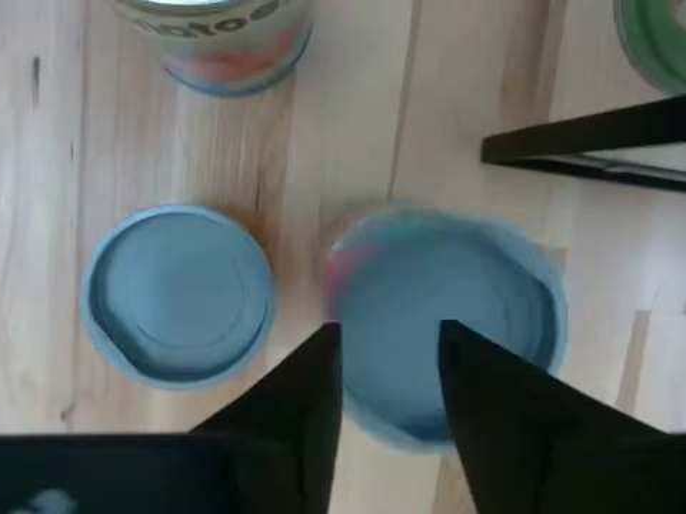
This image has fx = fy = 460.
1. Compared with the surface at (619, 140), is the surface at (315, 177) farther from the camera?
Yes
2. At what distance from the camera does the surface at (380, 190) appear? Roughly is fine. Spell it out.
Twenty centimetres
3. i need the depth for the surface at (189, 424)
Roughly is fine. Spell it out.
Twenty centimetres
